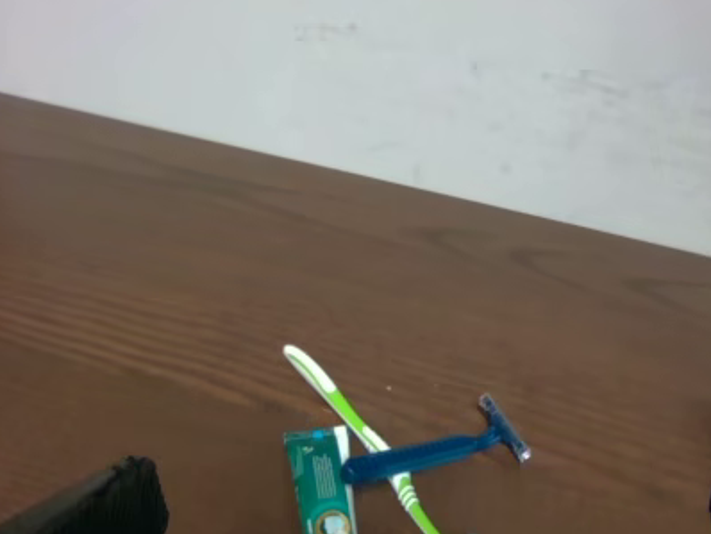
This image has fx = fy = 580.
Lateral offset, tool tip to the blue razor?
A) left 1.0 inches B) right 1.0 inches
A
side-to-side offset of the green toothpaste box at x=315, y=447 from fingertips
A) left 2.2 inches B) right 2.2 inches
A
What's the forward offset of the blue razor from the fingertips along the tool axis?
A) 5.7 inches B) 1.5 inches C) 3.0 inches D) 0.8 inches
A
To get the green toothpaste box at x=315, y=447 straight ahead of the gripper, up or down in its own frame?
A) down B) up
A
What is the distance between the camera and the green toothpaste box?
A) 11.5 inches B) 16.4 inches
A
